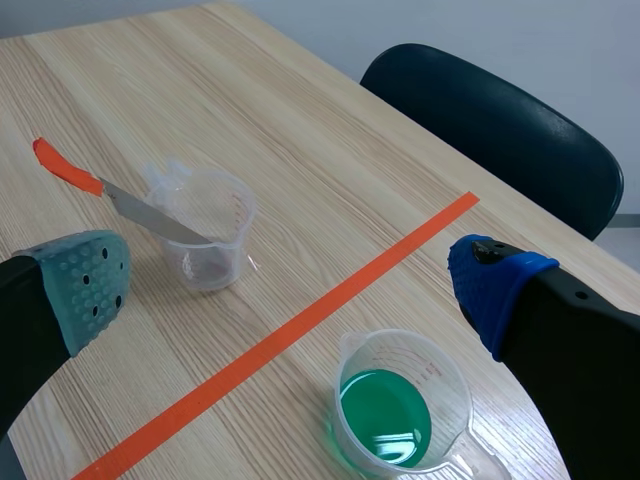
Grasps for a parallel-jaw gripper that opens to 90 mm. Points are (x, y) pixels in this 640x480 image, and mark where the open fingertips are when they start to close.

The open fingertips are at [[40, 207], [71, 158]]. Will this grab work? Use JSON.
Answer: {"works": true}

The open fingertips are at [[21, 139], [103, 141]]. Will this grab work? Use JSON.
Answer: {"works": false, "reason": "misses"}

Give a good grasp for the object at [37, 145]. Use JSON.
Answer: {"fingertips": [[68, 202], [80, 163]]}

